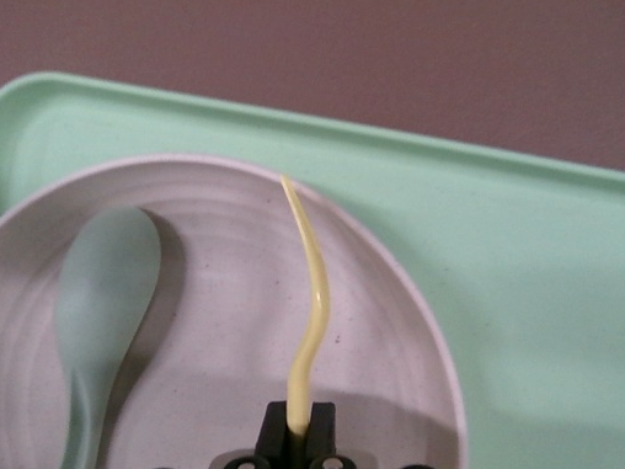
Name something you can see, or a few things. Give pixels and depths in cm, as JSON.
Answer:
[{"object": "spoon", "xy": [102, 302], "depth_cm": 17.3}, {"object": "plate", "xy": [218, 314], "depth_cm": 18.3}, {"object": "tray", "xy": [551, 277], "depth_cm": 17.1}, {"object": "pale-yellow fork", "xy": [320, 302], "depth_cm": 16.7}]

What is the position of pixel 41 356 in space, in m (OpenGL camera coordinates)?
(-0.106, -0.048, -0.188)

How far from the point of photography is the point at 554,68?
0.571ft

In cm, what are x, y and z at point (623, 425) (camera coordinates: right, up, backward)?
(11.5, -7.0, -16.6)

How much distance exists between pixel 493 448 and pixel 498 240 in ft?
0.257

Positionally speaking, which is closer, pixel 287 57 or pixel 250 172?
pixel 250 172

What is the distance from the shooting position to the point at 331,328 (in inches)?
6.79

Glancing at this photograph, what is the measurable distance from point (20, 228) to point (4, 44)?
85 millimetres

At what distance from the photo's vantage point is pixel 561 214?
171 mm

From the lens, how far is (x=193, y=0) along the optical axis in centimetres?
19.4

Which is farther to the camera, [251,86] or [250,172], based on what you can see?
[251,86]

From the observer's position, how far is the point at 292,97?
0.188m

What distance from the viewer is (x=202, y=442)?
0.181m

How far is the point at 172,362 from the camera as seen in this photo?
0.185 meters

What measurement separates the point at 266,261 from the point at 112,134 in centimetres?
8.2

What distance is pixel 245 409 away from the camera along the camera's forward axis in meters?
0.178

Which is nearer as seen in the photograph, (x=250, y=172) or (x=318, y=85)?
(x=250, y=172)

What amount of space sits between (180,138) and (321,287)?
0.082 metres
